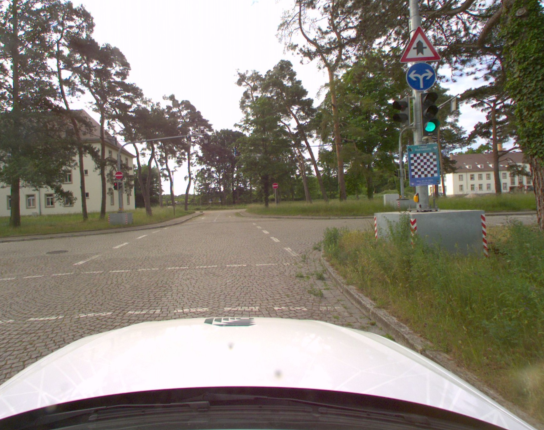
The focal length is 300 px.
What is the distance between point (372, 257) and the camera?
4856 millimetres

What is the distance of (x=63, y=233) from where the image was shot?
17.6 metres

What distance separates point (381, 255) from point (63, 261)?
8.59 metres

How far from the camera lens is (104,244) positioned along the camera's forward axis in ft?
38.7

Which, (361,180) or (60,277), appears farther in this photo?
(361,180)

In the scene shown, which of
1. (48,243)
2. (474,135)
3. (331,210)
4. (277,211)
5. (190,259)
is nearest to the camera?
(190,259)

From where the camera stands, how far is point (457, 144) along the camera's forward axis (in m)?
66.9

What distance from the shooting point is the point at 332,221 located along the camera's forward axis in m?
21.1

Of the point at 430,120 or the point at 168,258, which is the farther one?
the point at 168,258

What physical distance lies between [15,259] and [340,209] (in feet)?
76.0

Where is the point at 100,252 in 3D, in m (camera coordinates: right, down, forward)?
(-6.07, 1.30, 9.93)

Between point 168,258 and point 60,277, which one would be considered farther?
point 168,258

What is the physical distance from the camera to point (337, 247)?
765 cm

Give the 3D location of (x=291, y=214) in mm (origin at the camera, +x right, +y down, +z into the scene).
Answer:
(1668, -71, 29887)

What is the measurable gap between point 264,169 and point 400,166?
50.8 m

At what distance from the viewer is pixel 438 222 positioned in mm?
6336

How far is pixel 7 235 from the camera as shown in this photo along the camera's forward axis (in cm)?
1604

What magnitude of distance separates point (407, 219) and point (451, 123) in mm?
59052

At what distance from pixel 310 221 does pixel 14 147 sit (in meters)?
20.3

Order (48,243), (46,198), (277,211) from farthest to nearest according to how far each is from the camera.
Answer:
1. (46,198)
2. (277,211)
3. (48,243)

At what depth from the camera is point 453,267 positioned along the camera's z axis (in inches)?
188

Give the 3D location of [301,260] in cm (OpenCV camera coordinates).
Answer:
(67, 113, 791)

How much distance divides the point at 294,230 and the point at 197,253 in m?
7.26
